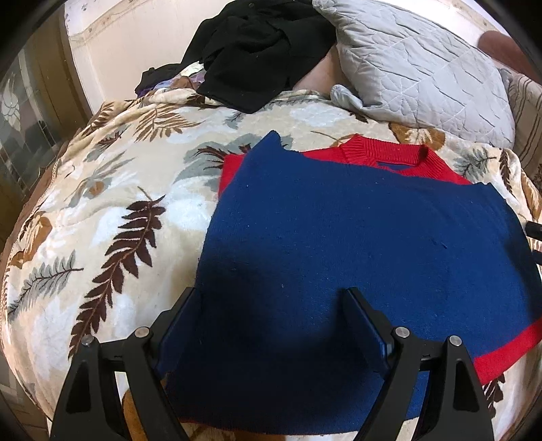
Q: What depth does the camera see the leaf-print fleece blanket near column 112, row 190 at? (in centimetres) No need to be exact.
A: 21 centimetres from the camera.
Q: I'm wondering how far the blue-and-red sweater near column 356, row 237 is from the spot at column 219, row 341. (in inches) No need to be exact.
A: 4 inches or so.
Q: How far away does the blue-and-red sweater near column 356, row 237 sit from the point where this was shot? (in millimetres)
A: Roughly 133 millimetres.
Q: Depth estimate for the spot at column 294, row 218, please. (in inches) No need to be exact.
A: Close to 6 inches.
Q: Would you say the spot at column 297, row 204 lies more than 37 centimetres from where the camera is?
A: Nope.
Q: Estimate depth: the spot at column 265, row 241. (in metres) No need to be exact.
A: That's 0.13 metres.
